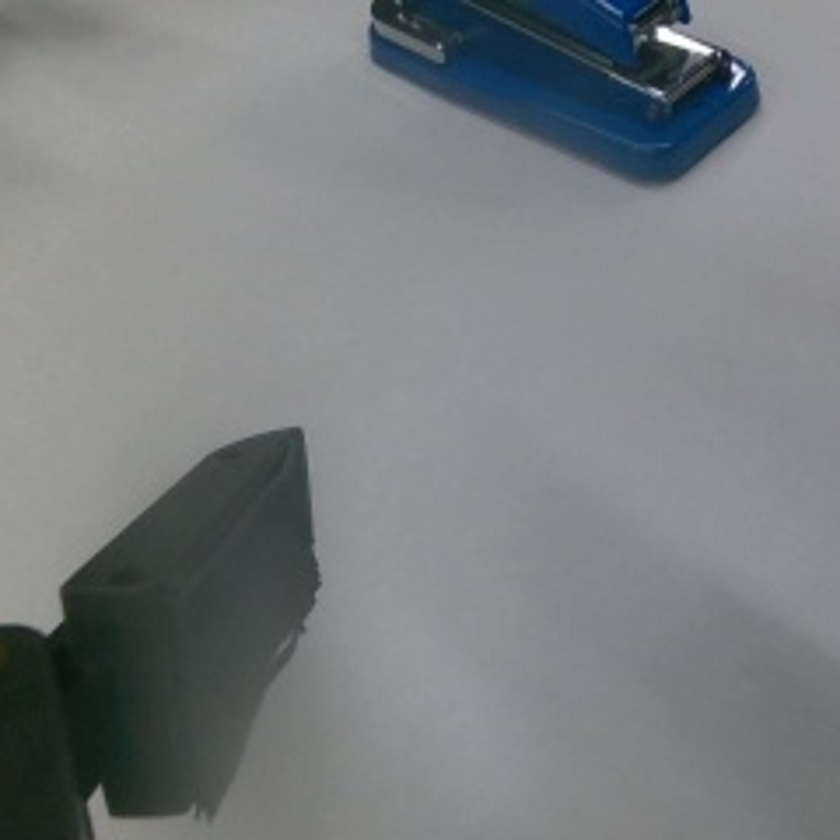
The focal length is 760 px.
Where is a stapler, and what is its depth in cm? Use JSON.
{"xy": [582, 71], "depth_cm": 21.0}
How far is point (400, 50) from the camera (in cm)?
24.8
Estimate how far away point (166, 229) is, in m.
0.229
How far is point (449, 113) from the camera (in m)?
0.239
